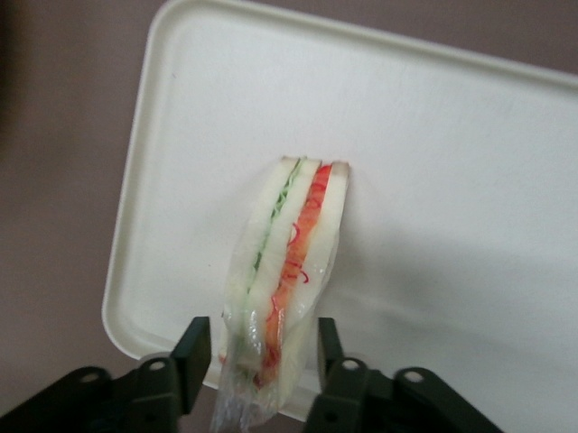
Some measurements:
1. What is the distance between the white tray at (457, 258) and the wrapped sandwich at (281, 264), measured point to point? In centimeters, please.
12.8
